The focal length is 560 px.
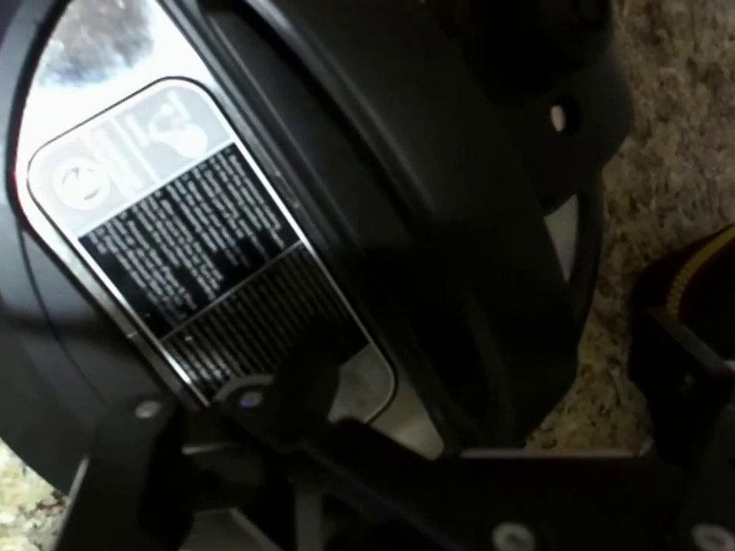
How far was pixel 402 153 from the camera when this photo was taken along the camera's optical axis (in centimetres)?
12.3

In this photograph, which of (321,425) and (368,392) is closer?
(321,425)

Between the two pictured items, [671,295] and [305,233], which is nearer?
[305,233]

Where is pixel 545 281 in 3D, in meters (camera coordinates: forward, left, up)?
(0.144, -0.046, -0.001)

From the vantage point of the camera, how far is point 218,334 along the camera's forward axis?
14.3cm

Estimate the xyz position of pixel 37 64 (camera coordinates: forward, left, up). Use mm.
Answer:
(130, 75, 48)

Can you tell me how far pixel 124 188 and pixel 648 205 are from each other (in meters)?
0.244

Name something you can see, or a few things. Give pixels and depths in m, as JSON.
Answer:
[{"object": "lid", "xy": [346, 138], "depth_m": 0.127}]

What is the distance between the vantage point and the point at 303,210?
135mm

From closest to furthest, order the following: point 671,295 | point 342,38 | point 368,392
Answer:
point 342,38, point 368,392, point 671,295

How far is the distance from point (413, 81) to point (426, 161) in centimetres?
1.8

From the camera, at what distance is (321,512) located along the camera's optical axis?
0.321 ft

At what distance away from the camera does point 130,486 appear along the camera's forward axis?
87 millimetres

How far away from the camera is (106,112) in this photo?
132 millimetres

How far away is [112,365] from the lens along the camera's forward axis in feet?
0.469

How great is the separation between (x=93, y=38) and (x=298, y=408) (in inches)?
3.76

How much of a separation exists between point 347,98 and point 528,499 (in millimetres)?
86

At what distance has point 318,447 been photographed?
0.303 ft
